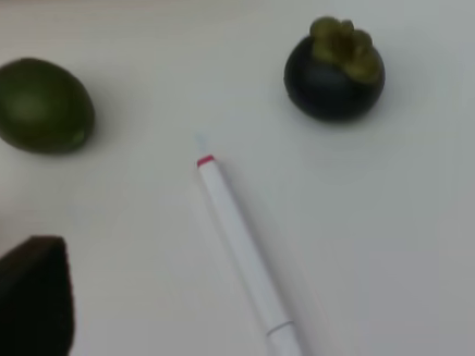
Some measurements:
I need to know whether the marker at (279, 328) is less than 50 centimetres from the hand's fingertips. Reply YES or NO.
YES

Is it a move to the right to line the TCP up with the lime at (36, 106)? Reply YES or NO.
NO

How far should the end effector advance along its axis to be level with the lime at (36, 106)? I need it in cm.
I'd say 25.4 centimetres.

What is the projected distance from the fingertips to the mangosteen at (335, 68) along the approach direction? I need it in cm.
25.8 centimetres in the pointing direction.

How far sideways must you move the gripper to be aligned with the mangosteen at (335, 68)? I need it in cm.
1.8 centimetres right or so.

